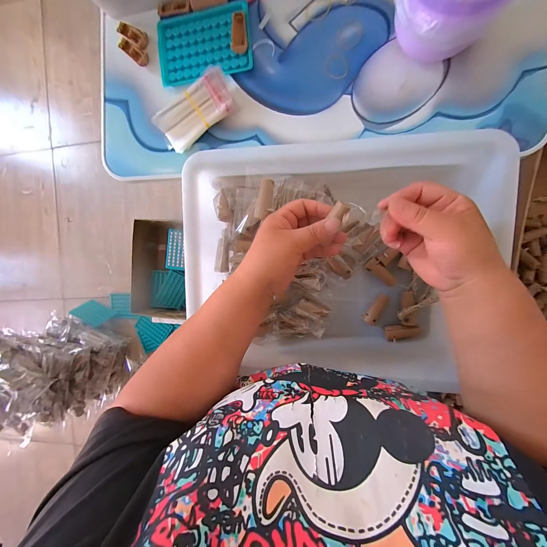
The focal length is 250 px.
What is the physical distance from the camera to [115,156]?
1.273ft

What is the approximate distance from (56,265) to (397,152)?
1.291 metres

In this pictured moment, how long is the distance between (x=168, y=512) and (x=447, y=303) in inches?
11.37

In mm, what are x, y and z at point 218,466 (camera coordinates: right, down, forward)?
(-40, 138, 180)

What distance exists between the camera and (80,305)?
3.145ft

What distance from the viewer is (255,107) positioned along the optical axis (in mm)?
347

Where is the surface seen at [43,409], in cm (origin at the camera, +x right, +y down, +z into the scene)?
(-65.0, 38.4, 70.8)

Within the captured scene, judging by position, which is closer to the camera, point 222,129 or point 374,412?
point 374,412

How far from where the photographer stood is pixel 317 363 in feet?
1.112

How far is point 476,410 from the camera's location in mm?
249

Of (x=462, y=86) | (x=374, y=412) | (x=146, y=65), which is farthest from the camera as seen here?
(x=146, y=65)

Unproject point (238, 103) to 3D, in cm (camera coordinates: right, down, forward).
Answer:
(-4.9, -23.5, 34.7)

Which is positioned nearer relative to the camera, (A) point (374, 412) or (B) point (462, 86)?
(A) point (374, 412)

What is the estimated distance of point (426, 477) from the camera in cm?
17.1

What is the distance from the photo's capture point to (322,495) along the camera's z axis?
0.571 feet

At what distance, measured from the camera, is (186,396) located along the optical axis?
0.879ft

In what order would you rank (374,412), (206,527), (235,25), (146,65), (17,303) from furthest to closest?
(17,303) → (146,65) → (235,25) → (374,412) → (206,527)

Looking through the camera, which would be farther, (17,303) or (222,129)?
(17,303)

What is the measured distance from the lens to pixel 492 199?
0.889 ft

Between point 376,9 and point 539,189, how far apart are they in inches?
22.25

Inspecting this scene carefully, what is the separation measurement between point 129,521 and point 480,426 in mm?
253

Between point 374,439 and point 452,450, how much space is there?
5.1 cm

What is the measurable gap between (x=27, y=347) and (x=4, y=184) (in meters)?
0.861
